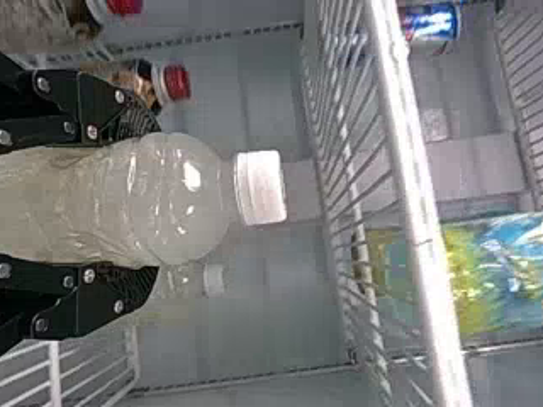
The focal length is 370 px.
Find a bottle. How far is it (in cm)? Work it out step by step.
Pixel: (133, 204)
Opposite edges: (123, 140), (134, 267)
Size in the image = sqrt((134 - 123)**2 + (267 - 140)**2) = 127 px
Physical size ~ 4.9 cm
Distance = focal length * physical size / size in the image = 370 * 4.9 / 127 = 14.3 cm
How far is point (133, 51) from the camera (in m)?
0.527
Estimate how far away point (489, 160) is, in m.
0.502
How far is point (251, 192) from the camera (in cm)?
14.6
